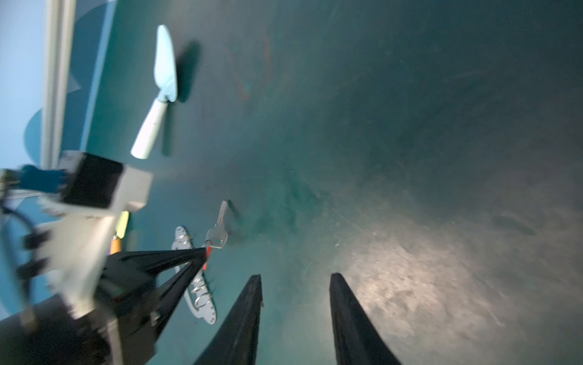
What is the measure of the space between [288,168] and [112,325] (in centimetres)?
15.7

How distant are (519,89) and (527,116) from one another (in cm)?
1.4

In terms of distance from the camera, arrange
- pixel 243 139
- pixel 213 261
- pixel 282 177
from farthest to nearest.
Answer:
pixel 213 261, pixel 243 139, pixel 282 177

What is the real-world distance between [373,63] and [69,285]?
9.36 inches

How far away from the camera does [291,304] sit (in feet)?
0.716

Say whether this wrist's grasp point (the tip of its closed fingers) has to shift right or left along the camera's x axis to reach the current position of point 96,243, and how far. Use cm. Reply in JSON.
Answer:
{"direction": "left", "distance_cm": 12.4}

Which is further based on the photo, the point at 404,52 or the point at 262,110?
the point at 262,110

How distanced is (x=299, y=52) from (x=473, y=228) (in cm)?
18.1

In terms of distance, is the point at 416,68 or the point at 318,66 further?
the point at 318,66

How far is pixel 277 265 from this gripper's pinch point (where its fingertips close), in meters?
0.141

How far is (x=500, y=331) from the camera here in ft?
0.409

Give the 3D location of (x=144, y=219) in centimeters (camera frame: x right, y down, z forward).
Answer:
(-31.6, 10.5, 43.1)

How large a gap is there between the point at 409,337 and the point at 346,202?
104 mm

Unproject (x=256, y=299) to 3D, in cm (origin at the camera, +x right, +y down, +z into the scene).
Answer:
(-1.5, 5.0, 8.2)

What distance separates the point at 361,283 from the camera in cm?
17.2

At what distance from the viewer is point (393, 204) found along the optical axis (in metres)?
0.152

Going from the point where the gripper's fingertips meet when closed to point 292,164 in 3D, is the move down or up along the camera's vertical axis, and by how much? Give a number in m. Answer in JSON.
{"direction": "up", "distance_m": 0.053}

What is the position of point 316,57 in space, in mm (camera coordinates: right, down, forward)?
(20, -88, 177)

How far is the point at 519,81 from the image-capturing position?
11.1 centimetres

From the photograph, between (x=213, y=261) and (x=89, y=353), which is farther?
(x=213, y=261)

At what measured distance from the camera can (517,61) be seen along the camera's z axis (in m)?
0.110

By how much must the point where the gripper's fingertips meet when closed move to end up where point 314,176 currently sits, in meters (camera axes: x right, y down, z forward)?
(0.020, -0.042, 0.094)

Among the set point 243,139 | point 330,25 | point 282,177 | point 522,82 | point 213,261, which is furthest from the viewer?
point 213,261

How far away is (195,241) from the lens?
1.044 feet

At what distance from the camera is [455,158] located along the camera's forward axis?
12.9 centimetres

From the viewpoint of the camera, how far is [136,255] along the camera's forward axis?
17.3 cm

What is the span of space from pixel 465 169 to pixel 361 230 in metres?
0.080
